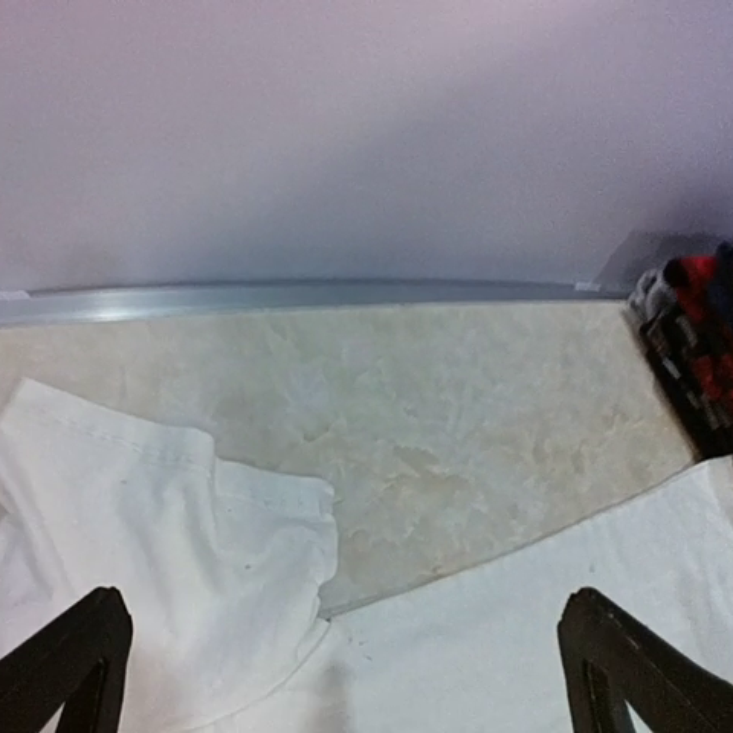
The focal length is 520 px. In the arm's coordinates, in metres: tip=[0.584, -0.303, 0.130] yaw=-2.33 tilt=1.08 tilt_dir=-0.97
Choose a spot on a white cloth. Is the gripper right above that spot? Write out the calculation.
White cloth: at (216, 548)
Where the gripper would land: (225, 647)
Error right in the picture ≈ -0.007 m
Error up in the picture ≈ 0.047 m
Picture right, in the arm's axes = (cos(yaw), sin(yaw)) = (cos(-2.33), sin(-2.33)) = (-0.688, -0.725)
Picture up, in the arm's axes = (-sin(yaw), cos(yaw)) = (0.725, -0.688)
Move = error right · picture right + error up · picture up = -0.007 · (-0.688, -0.725) + 0.047 · (0.725, -0.688) = (0.039, -0.027) m
New position = tip + move = (0.584, -0.303) + (0.039, -0.027) = (0.623, -0.330) m
Length of the move = √(0.039² + (-0.027)²) = 0.047 m
Lined up (within 0.02 m)? 0.047 ≥ 0.02, so no
